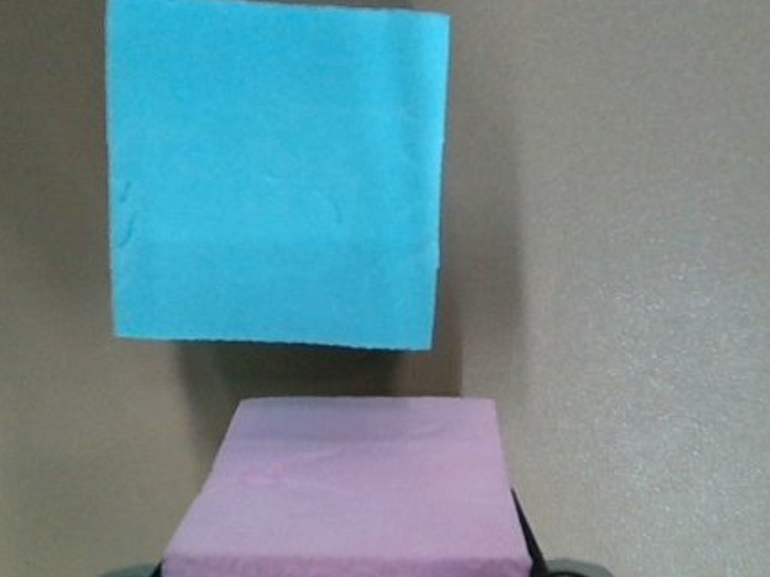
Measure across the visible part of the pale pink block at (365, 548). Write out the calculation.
True size ≈ 5.7 cm
Edge pixels: (169, 548), (524, 548)
Size in the image = 524 − 169 = 355 px
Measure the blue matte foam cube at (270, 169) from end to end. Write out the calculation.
True size ≈ 5.9 cm
Edge pixels: (262, 340), (278, 4)
Size in the image = √((278 − 262)² + (340 − 4)²) = 336 px
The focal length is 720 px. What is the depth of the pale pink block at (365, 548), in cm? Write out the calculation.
Distance = focal length × true size / size in the image = 720 × 5.7 / 355 = 11.6 cm
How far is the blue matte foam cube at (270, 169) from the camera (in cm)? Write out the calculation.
Distance = focal length × true size / size in the image = 720 × 5.9 / 336 = 12.6 cm
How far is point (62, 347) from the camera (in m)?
0.200
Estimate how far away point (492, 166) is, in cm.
18.3
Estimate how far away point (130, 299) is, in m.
0.130
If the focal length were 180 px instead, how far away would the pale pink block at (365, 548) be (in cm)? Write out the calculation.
Distance = focal length × true size / size in the image = 180 × 5.7 / 355 = 2.9 cm
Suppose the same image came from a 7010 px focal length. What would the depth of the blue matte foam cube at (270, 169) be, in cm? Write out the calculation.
Distance = focal length × true size / size in the image = 7010 × 5.9 / 336 = 123.1 cm
